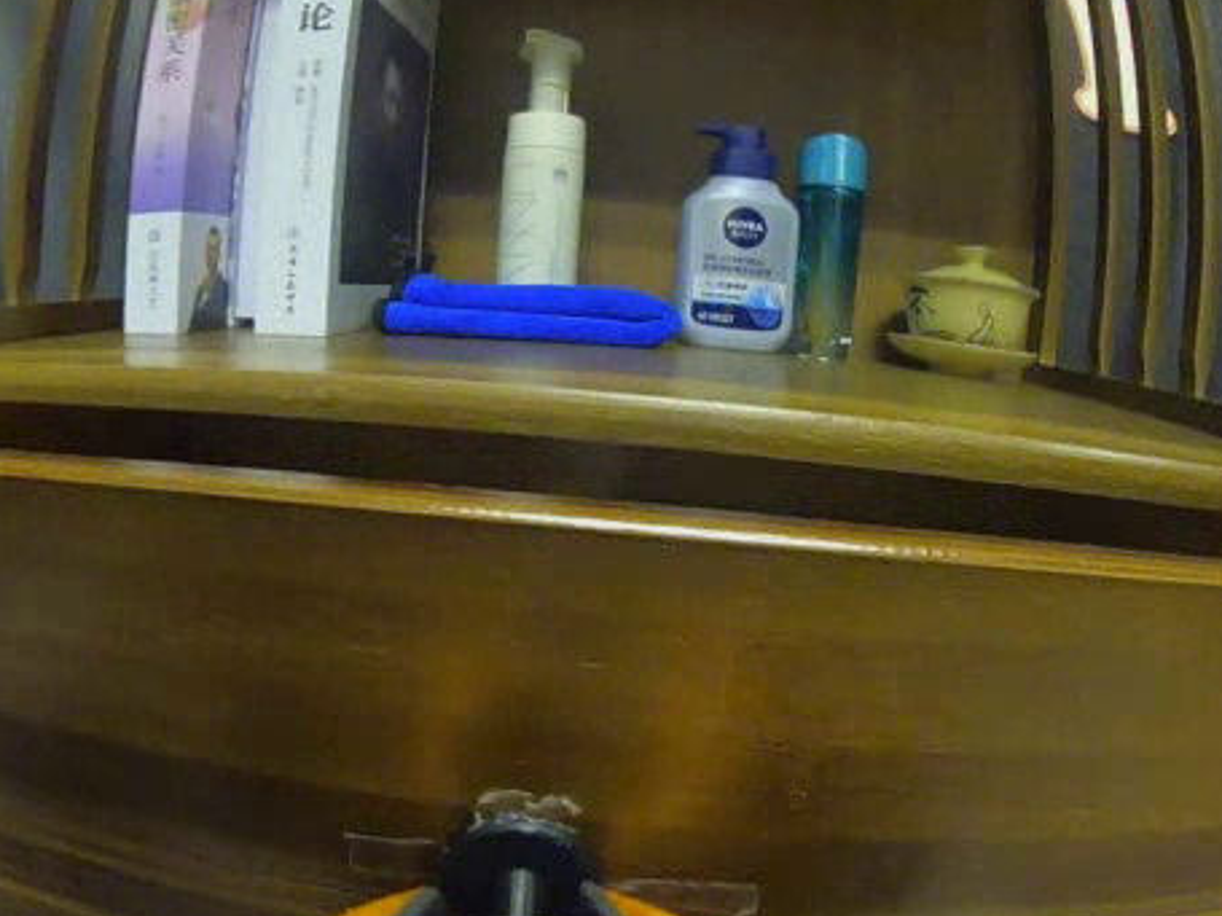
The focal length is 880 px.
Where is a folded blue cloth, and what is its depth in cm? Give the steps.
Position in the image: (533, 312)
Edge pixels: (388, 306), (678, 320)
Span in the image = √((678 - 388)² + (320 - 306)²) = 290 px
Real span ≈ 12.8 cm
Depth = focal length × real span / span in the image = 880 × 12.8 / 290 = 38.8 cm
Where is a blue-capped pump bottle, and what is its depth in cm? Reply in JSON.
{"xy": [739, 243], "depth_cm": 39.6}
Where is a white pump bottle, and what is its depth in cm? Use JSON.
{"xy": [543, 167], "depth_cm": 40.3}
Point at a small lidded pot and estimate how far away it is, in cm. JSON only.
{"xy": [968, 307], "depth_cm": 40.2}
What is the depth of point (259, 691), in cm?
13.9
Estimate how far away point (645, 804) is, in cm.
13.7
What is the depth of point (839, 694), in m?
0.124
